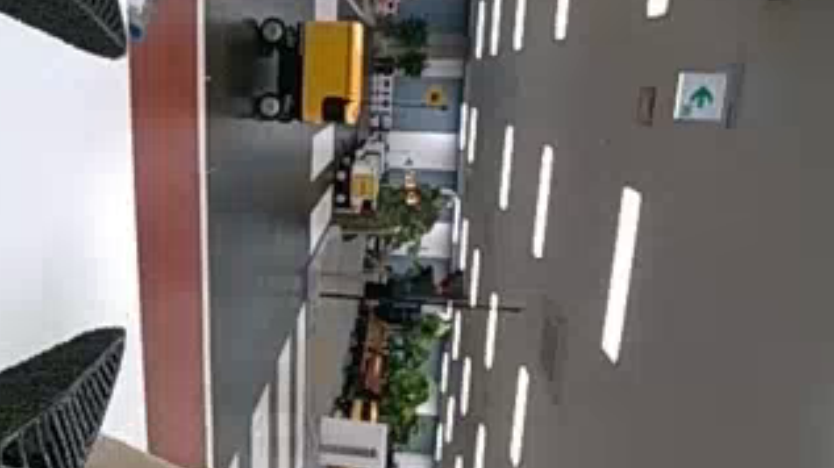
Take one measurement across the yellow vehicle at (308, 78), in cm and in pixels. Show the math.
Real size ≈ 70.8 cm
Edges: (307, 122), (311, 22)
Size in pixels = √((311 − 307)² + (122 − 22)²) = 100 px
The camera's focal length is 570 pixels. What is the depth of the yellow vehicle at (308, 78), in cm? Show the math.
Distance from the camera = focal length × real size ÷ size in pixels = 570 × 70.8 ÷ 100 = 403.6 cm
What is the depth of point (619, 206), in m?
4.221
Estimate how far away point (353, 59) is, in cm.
405.0
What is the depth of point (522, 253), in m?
7.433
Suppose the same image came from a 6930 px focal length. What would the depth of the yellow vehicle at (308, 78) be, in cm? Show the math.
Distance from the camera = focal length × real size ÷ size in pixels = 6930 × 70.8 ÷ 100 = 4906.4 cm
